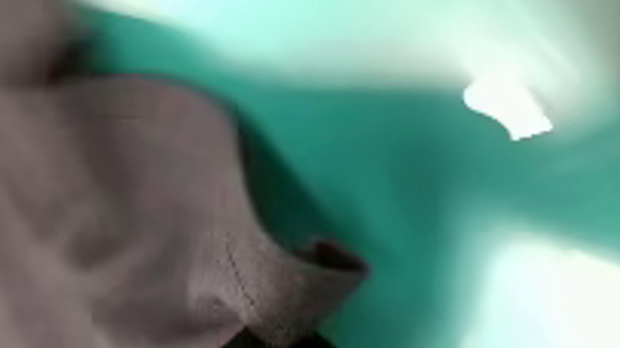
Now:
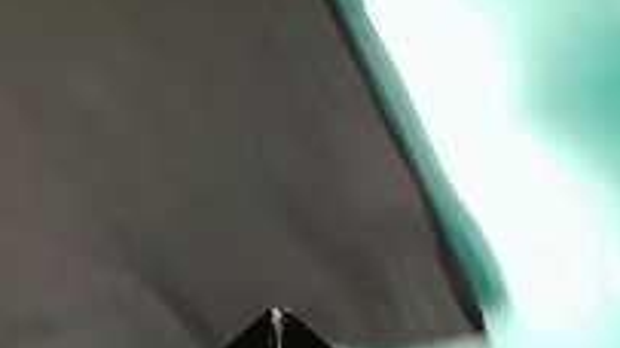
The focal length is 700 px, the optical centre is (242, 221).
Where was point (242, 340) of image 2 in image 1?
on the gripper
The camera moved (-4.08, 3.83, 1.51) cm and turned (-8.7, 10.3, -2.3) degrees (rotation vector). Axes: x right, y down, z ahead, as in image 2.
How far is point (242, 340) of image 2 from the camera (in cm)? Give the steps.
In image 1: it moves with the camera, so can't triangulate
Depth by eye ≈ 14.5 cm
